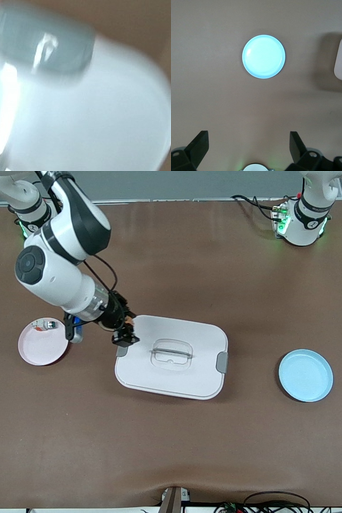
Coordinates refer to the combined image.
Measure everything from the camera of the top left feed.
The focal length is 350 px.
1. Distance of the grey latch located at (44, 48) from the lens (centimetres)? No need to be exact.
around 23 cm
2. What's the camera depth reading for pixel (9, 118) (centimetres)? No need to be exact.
around 25 cm
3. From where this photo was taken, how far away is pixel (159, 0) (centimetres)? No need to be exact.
around 38 cm
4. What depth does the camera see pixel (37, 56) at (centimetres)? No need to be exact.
around 23 cm
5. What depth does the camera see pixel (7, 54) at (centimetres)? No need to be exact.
around 23 cm
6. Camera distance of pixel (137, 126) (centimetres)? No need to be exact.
around 26 cm
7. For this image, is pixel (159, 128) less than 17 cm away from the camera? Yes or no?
no
